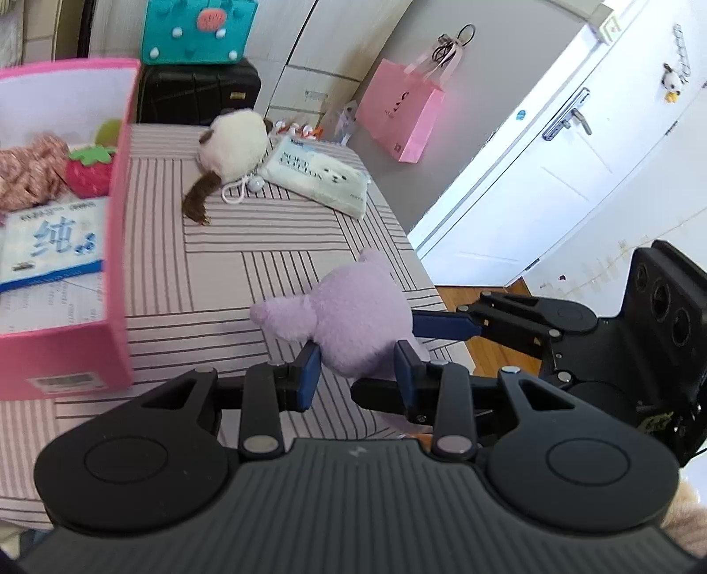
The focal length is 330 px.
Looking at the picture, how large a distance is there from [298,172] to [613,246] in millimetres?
1590

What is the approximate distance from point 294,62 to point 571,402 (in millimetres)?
1244

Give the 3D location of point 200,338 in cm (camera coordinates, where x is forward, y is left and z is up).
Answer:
(23.4, 12.1, -5.2)

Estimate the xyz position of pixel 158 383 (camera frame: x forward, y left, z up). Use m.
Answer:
(0.197, 0.142, -0.079)

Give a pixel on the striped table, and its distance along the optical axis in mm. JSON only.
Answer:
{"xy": [283, 239], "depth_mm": 335}

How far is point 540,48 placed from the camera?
23.72 inches

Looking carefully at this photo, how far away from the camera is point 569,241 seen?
1.455 m

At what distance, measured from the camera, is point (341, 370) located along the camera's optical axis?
151 millimetres

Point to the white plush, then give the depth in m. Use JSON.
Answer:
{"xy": [232, 148], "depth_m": 0.304}

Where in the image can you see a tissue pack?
(49, 243)

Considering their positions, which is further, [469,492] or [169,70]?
[169,70]

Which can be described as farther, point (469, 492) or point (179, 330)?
point (179, 330)

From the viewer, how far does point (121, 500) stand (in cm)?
3.4

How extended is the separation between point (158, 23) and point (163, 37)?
46 mm

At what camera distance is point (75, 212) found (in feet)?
0.679

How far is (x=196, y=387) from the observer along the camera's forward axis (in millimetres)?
84

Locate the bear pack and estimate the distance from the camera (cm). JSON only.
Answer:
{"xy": [321, 175], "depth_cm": 39.8}

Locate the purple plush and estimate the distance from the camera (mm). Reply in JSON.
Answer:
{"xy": [354, 318], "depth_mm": 158}

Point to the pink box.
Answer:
[119, 247]

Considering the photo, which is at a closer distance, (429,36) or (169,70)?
(169,70)

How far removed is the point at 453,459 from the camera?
0.054 meters

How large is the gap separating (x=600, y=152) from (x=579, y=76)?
43.9 centimetres

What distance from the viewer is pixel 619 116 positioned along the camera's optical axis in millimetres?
768
